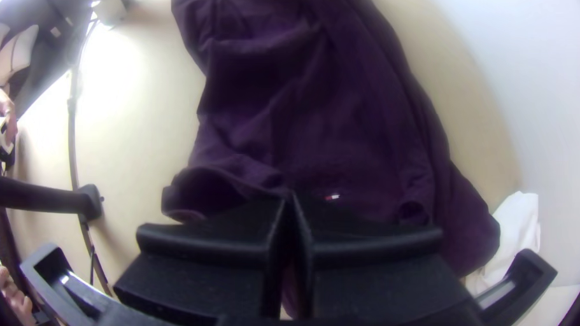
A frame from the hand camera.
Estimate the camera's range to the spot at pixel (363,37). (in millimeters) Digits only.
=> 229
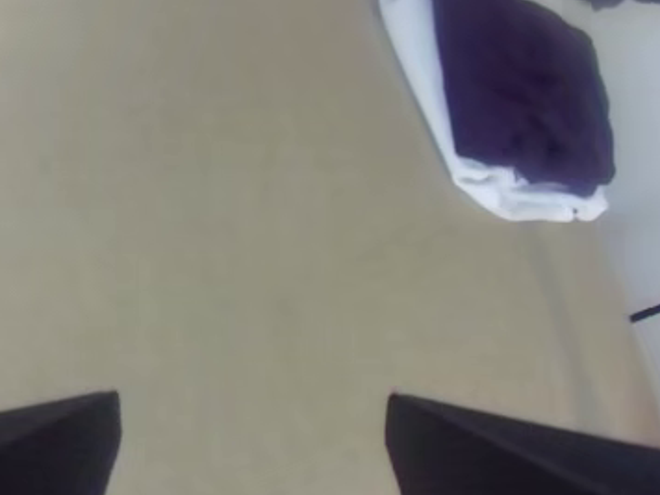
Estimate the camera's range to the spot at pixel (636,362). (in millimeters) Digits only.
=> 700
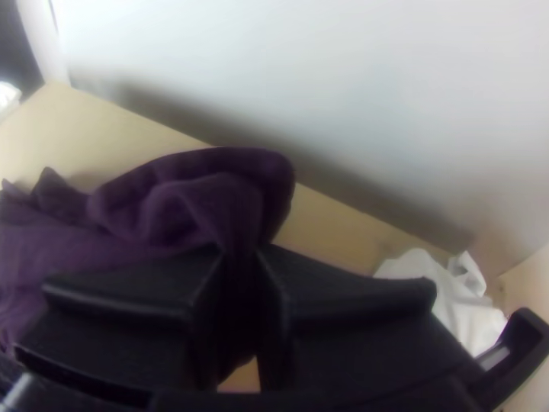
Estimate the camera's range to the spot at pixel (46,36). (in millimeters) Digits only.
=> 664
